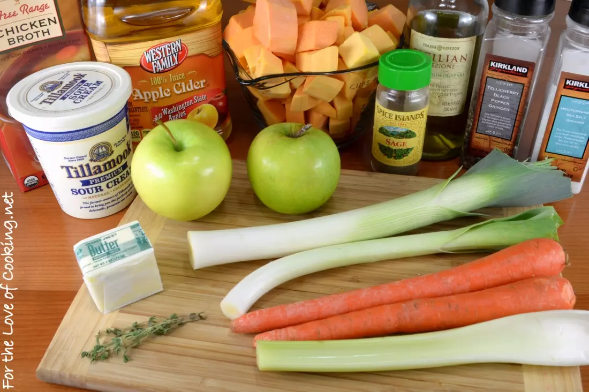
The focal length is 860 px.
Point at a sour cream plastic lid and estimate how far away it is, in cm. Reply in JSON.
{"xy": [69, 97], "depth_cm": 65.0}
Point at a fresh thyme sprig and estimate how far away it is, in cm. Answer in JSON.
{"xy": [135, 335], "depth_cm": 58.2}
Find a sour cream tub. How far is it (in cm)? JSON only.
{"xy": [80, 134], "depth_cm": 63.6}
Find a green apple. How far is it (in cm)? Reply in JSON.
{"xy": [181, 169], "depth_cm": 63.2}
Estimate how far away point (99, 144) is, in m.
0.650
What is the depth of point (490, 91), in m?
0.693
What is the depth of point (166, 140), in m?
0.648
